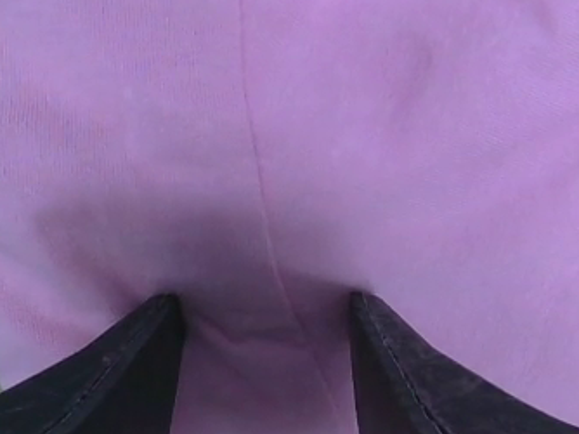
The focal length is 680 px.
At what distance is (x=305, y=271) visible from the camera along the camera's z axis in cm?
15.1

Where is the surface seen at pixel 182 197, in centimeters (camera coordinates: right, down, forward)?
(-2.3, -0.4, 14.7)

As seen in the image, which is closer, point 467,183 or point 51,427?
point 51,427

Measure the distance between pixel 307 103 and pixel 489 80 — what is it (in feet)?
0.128

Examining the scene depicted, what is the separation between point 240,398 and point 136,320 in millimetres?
44

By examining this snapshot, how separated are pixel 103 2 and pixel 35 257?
5.6 centimetres

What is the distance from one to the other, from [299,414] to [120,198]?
0.212 ft

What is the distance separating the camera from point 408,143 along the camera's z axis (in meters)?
0.146

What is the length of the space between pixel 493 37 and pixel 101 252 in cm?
9.6

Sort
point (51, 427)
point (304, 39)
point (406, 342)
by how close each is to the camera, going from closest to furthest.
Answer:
point (51, 427) < point (406, 342) < point (304, 39)

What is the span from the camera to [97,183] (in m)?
0.144

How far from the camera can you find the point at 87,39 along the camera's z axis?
0.140m

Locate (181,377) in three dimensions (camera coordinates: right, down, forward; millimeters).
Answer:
(-25, 37, 157)

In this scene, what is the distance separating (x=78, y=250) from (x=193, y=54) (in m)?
0.049

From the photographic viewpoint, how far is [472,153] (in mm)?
147

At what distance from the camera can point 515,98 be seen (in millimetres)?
145

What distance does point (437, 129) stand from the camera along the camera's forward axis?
14.5 centimetres

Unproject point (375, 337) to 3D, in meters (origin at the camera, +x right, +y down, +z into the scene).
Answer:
(0.014, 0.020, 0.114)

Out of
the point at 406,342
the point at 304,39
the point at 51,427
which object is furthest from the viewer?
the point at 304,39

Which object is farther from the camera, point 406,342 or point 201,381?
point 201,381

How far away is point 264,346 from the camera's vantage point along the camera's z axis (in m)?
0.156

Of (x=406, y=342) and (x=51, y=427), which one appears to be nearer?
(x=51, y=427)

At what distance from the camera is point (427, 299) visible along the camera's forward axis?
0.504ft
